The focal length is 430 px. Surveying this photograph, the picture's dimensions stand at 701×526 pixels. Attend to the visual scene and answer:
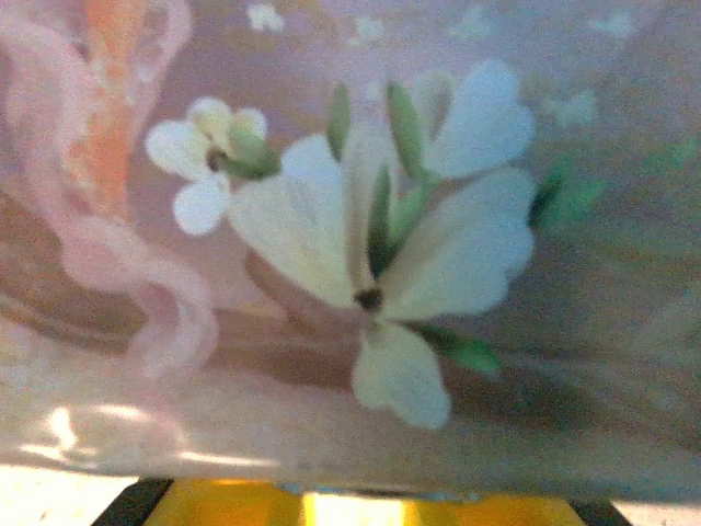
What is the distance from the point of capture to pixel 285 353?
0.049m

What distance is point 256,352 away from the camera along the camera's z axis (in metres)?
0.050

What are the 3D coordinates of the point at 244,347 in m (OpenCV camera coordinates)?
(-0.012, 0.009, 0.050)

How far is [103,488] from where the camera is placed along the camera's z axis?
0.405ft

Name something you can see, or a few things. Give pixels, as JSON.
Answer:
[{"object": "pink box", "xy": [362, 219]}]

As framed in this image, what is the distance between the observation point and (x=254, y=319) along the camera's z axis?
0.051m

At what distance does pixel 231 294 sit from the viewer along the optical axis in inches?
2.05

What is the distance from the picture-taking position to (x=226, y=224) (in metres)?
0.055

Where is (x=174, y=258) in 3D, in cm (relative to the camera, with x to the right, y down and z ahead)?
(-2.3, -0.1, 5.6)

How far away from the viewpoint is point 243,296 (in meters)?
0.052

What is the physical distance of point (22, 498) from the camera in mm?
126
